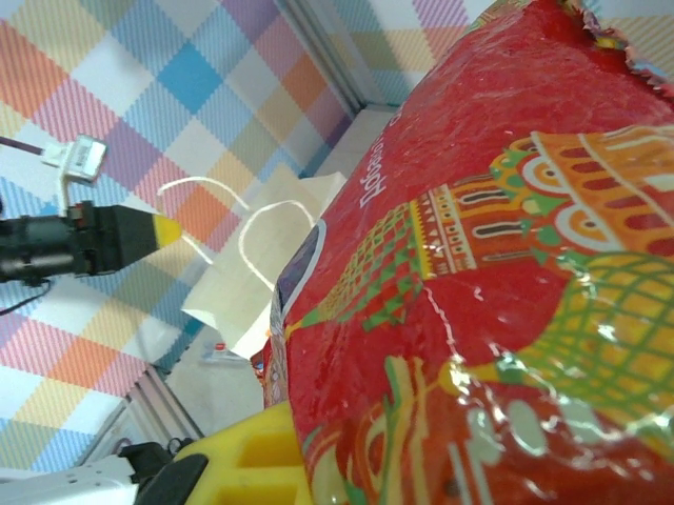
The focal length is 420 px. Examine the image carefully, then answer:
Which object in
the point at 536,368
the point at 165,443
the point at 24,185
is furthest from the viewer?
the point at 165,443

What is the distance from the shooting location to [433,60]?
27.84 inches

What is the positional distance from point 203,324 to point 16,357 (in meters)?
0.33

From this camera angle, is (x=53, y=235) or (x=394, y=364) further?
(x=53, y=235)

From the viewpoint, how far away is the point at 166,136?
721mm

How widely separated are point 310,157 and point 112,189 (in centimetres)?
42.3

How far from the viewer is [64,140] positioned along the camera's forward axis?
2.045ft

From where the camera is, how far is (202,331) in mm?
818

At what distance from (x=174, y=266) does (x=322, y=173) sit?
1.169ft

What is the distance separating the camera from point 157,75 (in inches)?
26.72

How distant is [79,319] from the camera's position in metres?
0.72

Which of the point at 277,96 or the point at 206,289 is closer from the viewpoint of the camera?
the point at 206,289

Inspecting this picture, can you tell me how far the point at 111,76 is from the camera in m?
0.64

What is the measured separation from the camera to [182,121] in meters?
0.73

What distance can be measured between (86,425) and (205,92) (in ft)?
2.23

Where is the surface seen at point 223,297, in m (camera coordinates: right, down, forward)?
(-0.110, 0.044, 0.419)

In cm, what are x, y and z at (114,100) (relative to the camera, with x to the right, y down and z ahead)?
(-34.5, -24.3, 65.0)

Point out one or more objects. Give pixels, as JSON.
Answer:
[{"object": "bag", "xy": [258, 268]}]
